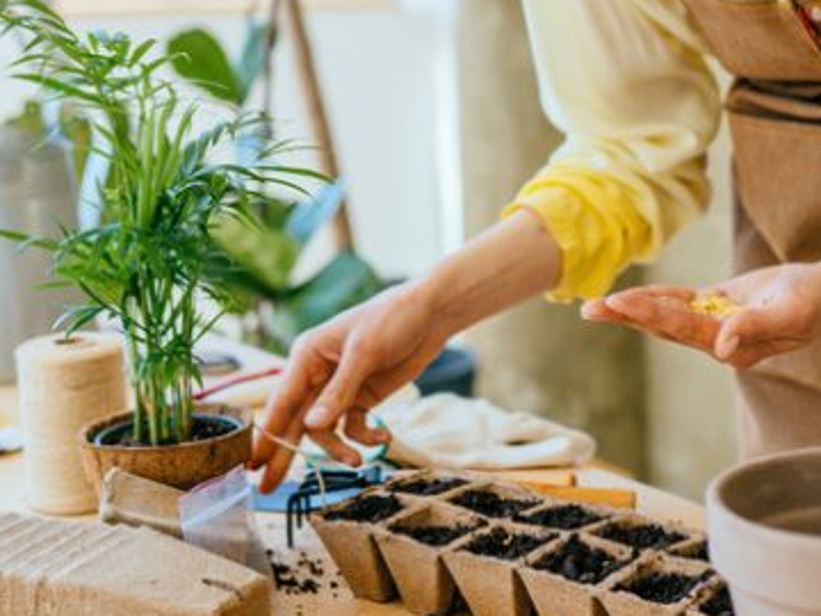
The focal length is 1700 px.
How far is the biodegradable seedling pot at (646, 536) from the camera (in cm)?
133.5
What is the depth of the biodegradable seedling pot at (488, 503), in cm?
143.6
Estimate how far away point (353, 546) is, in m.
1.38
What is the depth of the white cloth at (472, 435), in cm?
173.9
